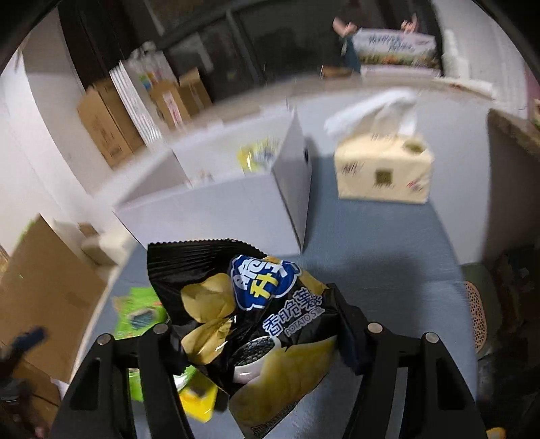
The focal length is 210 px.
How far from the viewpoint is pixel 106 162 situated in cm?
74.8

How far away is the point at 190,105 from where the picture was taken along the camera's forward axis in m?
0.679

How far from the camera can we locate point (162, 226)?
27.0 centimetres

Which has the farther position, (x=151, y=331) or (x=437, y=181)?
(x=437, y=181)

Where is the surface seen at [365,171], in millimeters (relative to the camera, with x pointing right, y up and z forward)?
(128, 81, 238)

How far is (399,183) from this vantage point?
0.736 feet

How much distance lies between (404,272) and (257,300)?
17.9 centimetres

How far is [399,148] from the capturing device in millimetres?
202

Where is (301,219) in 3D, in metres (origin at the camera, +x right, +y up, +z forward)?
(0.043, 0.017, 0.253)

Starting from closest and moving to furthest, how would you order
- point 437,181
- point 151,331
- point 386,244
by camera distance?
point 151,331 → point 386,244 → point 437,181

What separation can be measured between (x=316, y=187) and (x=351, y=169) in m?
0.085

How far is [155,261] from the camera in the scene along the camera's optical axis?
79 millimetres

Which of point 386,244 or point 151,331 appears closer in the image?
point 151,331

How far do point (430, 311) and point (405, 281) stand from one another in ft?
0.144

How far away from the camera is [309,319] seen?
3.20 inches

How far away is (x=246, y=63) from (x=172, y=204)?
2.763 feet

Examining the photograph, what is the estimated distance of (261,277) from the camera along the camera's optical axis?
8.9cm

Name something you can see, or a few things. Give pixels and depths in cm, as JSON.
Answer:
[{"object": "white box", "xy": [236, 203], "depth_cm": 20.7}, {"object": "black potato-crisp bag", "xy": [250, 314], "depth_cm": 8.1}, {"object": "tissue pack", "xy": [383, 169], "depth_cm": 22.3}]
